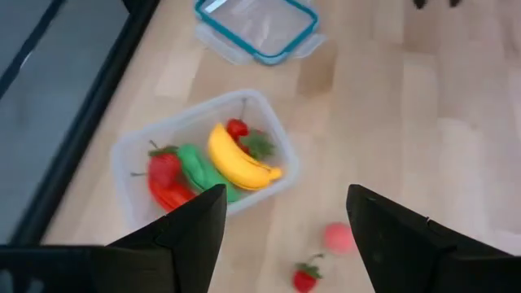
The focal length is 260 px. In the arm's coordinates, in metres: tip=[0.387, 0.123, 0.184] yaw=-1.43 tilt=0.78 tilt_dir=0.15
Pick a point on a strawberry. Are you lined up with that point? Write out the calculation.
Strawberry: pixel (306, 277)
Going straight down, the gripper lands at: (276, 241)
Gap right in the picture: about 0.028 m
Gap up in the picture: about -0.035 m
Picture right, in the arm's axes = (cos(yaw), sin(yaw)) = (cos(-1.43), sin(-1.43)) = (0.140, -0.990)
Picture up, in the arm's axes = (-sin(yaw), cos(yaw)) = (0.990, 0.140)
Move = gap right * picture right + gap up * picture up = 0.028 * (0.140, -0.990) + (-0.035) * (0.990, 0.140) = (-0.031, -0.033) m
New position = tip + move = (0.387, 0.123) + (-0.031, -0.033) = (0.356, 0.090) m
Distance to move = sqrt((-0.031)^2 + (-0.033)^2) = 0.045 m
Lined up (within 0.02 m)? 0.045 >= 0.02, so no
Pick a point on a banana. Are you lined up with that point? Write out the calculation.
Banana: pixel (250, 174)
Going straight down, the gripper lands at: (276, 241)
Gap right in the picture: about -0.026 m
Gap up in the picture: about 0.063 m
Picture right, in the arm's axes = (cos(yaw), sin(yaw)) = (cos(-1.43), sin(-1.43)) = (0.140, -0.990)
Picture up, in the arm's axes = (-sin(yaw), cos(yaw)) = (0.990, 0.140)
Move = gap right * picture right + gap up * picture up = -0.026 * (0.140, -0.990) + 0.063 * (0.990, 0.140) = (0.059, 0.035) m
New position = tip + move = (0.387, 0.123) + (0.059, 0.035) = (0.446, 0.158) m
Distance to move = sqrt(0.059^2 + 0.035^2) = 0.069 m
Lined up (within 0.02 m)? 0.069 >= 0.02, so no
